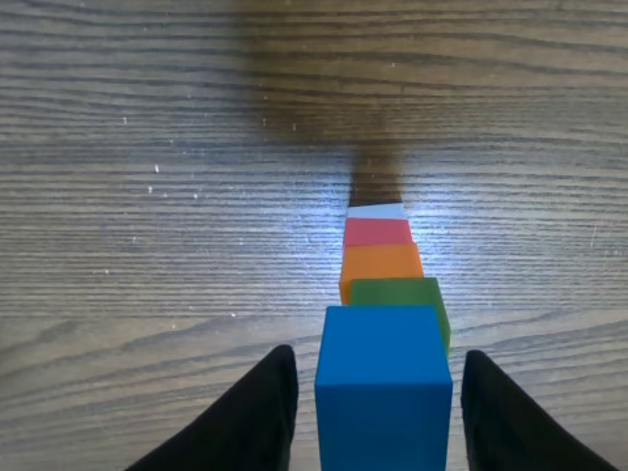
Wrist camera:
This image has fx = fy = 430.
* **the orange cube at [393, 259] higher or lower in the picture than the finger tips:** higher
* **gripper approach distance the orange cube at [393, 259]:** 52 mm
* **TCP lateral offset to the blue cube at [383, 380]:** 1 mm to the right
